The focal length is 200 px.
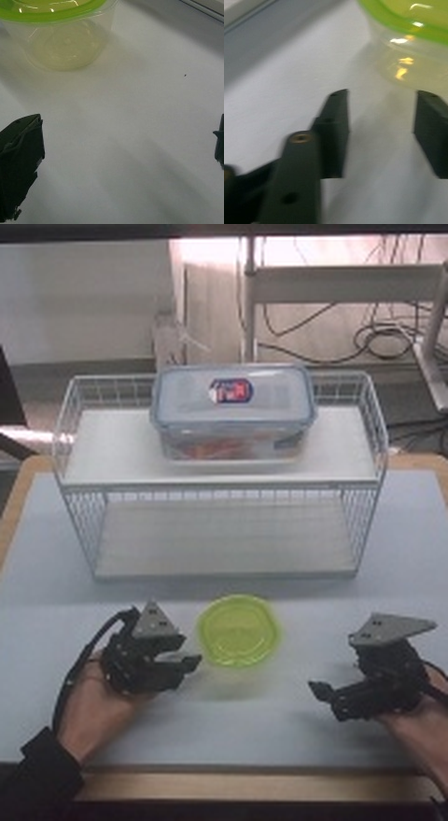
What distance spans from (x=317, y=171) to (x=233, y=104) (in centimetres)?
9.9

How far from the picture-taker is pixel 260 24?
0.168 metres

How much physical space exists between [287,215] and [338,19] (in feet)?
0.490

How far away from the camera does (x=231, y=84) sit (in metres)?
0.147

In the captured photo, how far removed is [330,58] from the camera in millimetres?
148

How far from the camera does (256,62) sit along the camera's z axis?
152 millimetres

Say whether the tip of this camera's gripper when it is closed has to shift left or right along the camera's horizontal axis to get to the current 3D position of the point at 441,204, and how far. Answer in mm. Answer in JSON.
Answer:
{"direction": "right", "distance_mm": 29}

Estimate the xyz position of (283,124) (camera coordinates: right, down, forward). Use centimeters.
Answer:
(-3.1, 0.8, 13.1)

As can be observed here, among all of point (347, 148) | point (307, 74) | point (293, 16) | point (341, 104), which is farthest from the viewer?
point (293, 16)

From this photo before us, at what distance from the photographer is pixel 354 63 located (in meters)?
0.144

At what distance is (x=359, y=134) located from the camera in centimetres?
12.2

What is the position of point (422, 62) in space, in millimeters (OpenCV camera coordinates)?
(60, -35, 133)

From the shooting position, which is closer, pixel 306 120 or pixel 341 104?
pixel 341 104

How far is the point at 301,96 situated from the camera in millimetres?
137

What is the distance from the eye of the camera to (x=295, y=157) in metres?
0.069

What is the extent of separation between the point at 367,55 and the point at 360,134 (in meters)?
0.060

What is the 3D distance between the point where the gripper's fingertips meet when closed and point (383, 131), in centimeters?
1.6

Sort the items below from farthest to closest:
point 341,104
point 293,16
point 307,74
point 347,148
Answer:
point 293,16 → point 307,74 → point 347,148 → point 341,104

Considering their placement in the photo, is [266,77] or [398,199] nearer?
[398,199]

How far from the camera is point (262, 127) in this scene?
131 millimetres

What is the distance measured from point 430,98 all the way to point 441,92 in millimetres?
47

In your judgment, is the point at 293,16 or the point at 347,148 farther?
the point at 293,16

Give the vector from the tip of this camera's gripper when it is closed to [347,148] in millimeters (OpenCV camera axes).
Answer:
(-21, 20, 11)

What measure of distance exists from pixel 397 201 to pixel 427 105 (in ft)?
0.178

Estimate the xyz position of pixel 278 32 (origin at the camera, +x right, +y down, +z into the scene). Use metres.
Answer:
(-0.043, -0.061, 0.163)

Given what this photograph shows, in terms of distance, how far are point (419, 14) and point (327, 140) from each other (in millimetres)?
131

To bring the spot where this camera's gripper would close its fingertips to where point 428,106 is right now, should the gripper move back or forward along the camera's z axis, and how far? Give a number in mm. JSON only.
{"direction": "back", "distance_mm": 24}
